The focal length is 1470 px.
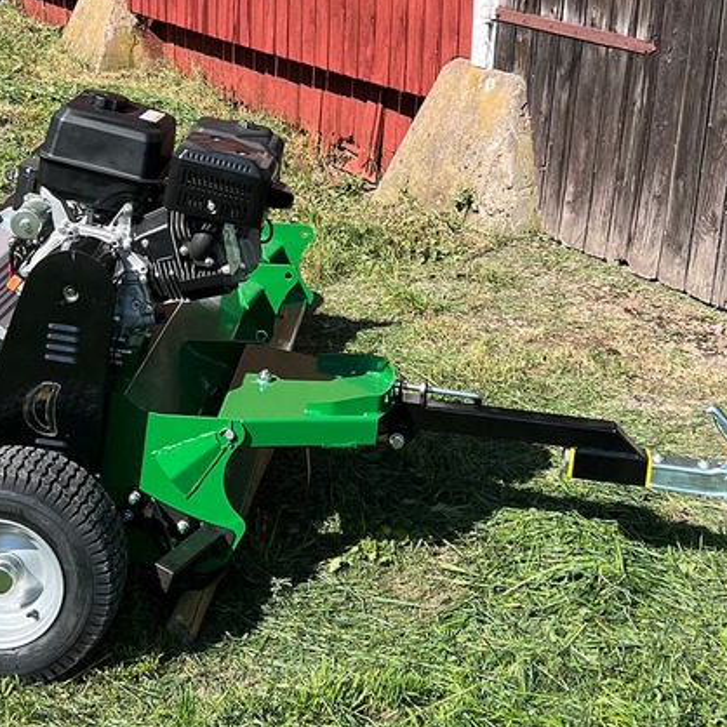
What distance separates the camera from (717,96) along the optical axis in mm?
6333

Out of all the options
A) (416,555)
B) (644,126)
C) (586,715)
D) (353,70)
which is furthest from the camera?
(353,70)

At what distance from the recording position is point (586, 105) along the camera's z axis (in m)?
7.04

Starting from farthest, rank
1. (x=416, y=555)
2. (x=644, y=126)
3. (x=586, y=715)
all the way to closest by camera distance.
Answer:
(x=644, y=126)
(x=416, y=555)
(x=586, y=715)

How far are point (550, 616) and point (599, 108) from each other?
364 cm

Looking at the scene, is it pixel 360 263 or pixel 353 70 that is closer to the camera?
pixel 360 263

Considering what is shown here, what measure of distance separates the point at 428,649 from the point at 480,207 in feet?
13.2

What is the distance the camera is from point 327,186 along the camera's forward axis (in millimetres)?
8209

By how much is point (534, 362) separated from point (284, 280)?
3.76 ft

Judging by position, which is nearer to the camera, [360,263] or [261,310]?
[261,310]

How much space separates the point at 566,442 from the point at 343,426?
590 mm

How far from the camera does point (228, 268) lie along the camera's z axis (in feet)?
13.0

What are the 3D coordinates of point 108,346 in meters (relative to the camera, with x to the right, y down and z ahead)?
(-0.64, -0.04, 3.69)

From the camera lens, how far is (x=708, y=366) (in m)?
5.86

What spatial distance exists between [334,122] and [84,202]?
5303mm

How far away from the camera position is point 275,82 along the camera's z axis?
9640mm

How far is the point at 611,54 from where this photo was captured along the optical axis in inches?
270

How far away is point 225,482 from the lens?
13.4 feet

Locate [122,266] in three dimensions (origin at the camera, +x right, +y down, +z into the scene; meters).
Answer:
(-0.64, -0.26, 3.90)

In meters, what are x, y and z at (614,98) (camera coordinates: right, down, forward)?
(1.16, -1.23, 6.87)

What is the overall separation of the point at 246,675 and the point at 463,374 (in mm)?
2112

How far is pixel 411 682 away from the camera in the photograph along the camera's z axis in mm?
3603

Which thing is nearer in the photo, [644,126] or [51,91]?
[644,126]
